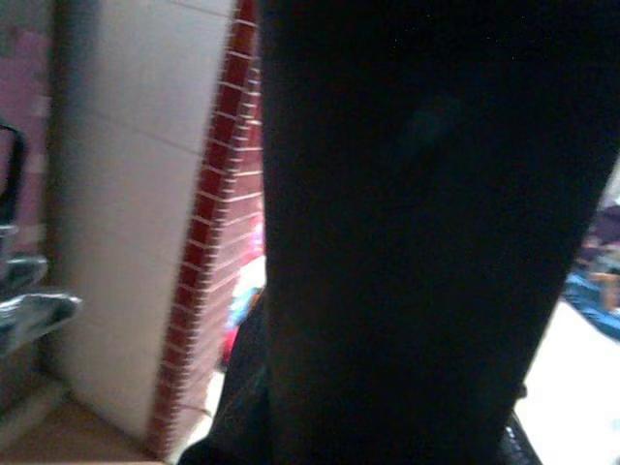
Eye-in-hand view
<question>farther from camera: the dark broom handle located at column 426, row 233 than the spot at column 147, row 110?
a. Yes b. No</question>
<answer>b</answer>
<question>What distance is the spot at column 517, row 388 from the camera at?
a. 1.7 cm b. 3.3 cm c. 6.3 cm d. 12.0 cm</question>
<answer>c</answer>
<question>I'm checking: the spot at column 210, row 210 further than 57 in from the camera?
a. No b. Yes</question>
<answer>a</answer>
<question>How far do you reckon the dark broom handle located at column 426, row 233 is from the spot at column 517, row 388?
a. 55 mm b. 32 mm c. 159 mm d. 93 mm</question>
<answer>b</answer>
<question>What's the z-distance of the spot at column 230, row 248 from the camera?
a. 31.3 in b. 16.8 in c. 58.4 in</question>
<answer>a</answer>
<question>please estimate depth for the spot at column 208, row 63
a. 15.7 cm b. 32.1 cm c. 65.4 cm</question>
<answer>c</answer>
